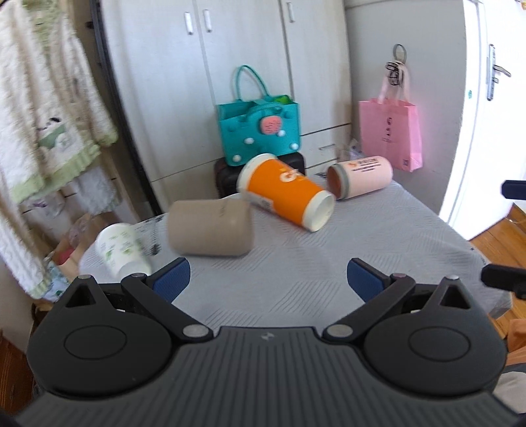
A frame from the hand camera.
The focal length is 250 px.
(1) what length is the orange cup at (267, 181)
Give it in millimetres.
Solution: 155 mm
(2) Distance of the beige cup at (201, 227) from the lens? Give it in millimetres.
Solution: 304 mm
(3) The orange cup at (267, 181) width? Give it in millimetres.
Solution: 71 mm
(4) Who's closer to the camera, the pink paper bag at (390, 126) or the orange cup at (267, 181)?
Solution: the orange cup
